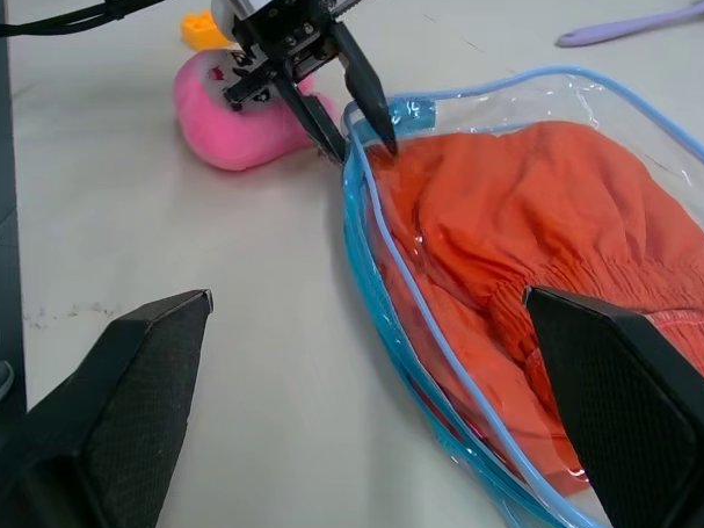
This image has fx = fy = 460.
**Estimate the camera's range to point (498, 319). Give it in millimetres. Return JSON.**
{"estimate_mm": 199}

**Relative to the camera, is point (406, 385) nearer than point (159, 253)? Return JSON.**
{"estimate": true}

**Now determine: point (498, 322) or point (329, 295), which is farther from the camera? Return JSON.**
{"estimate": "point (329, 295)"}

**How far are point (159, 253) and point (329, 295) from each other? Give it in millimetres. Return JSON.**
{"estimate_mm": 95}

**Camera-to-point (458, 262) range? Give it in millimetres. Return JSON.**
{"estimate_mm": 216}

**Work out how far point (406, 385) is from point (498, 322). Give it in millimetres. Return JSON.**
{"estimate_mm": 49}

**How far does point (176, 229) lie from the point of view of this shot? Give it in millimetres. Return JSON.**
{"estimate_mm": 259}

